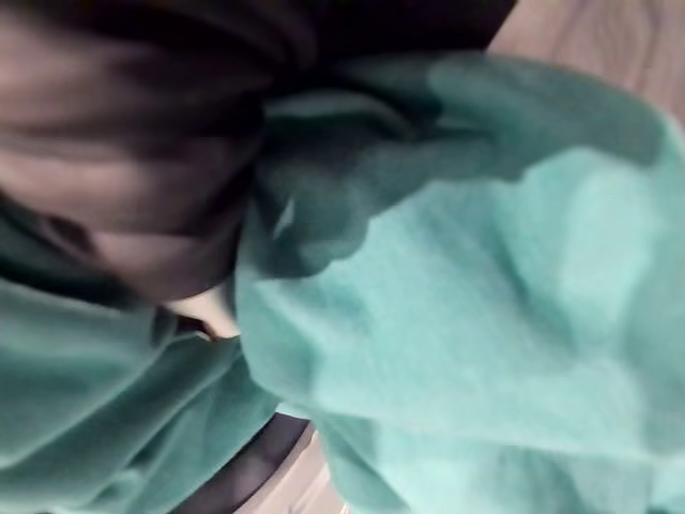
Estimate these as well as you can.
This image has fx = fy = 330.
Tell me if point x=673, y=419 is nearer to the camera than 5.1 inches. (yes/no) Answer: yes
Would point x=267, y=156 be more than 2.3 inches from the camera in this shot? (yes/no) Answer: yes
What depth does the camera see point x=625, y=272 at in inches? Answer: 2.8
Estimate depth: point x=649, y=258. (in inches) Answer: 2.8
